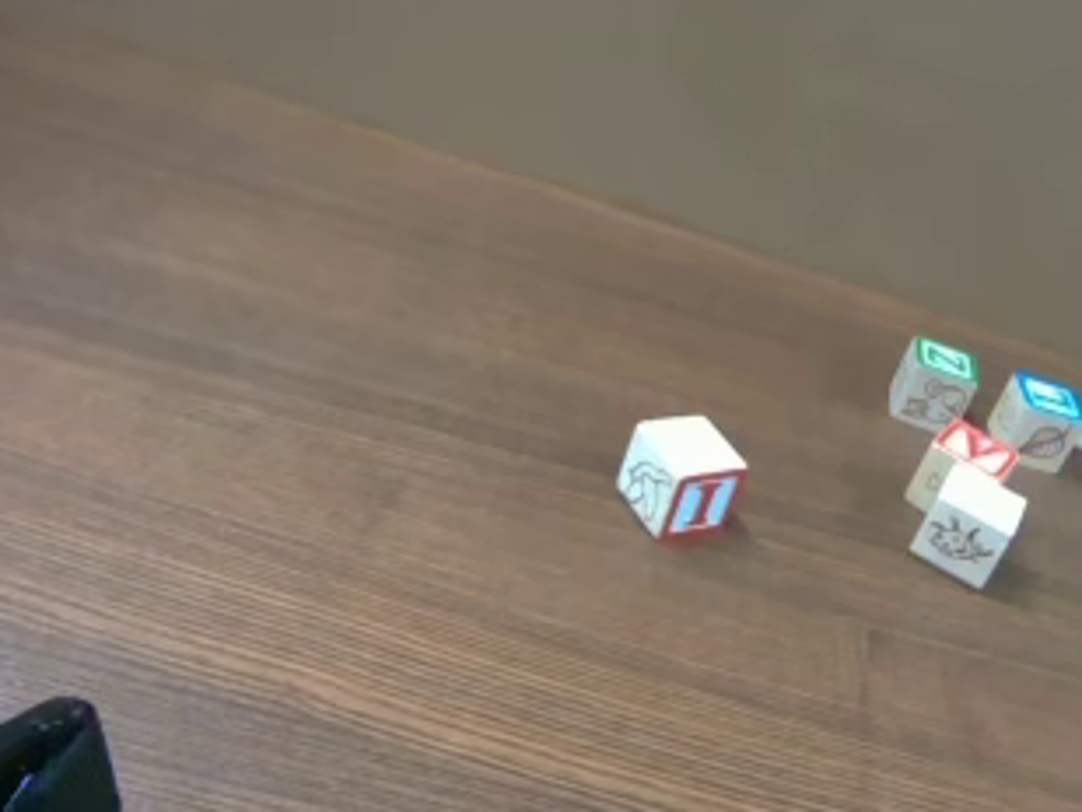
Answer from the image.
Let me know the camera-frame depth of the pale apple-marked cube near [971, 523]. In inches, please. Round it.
16
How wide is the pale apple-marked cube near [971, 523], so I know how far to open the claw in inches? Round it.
1
